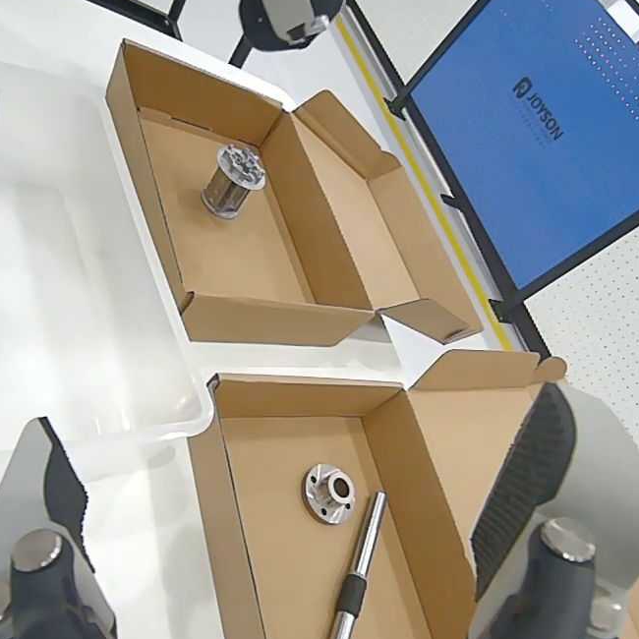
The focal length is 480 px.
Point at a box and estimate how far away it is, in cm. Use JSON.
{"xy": [337, 241], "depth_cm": 53.8}
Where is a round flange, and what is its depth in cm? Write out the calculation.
Pixel: (328, 490)
Endpoints: (329, 464), (329, 523)
Span in the image = 523 - 464 = 59 px
Real span ~ 5.0 cm
Distance from the camera = focal length * real span / span in the image = 480 * 5.0 / 59 = 40.7 cm
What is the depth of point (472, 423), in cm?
47.3
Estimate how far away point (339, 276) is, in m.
0.535
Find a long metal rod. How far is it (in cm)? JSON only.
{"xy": [354, 584], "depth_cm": 37.6}
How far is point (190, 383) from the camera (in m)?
0.309
